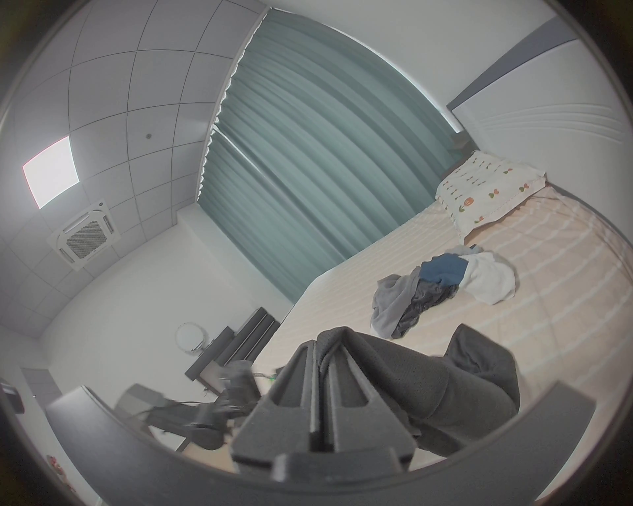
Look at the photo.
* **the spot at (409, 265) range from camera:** 76.9 cm
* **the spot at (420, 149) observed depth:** 114.3 cm
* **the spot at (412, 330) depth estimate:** 48.2 cm
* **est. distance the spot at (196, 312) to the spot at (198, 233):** 141.2 cm
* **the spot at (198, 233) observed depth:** 275.1 cm
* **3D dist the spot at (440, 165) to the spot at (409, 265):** 105.4 cm
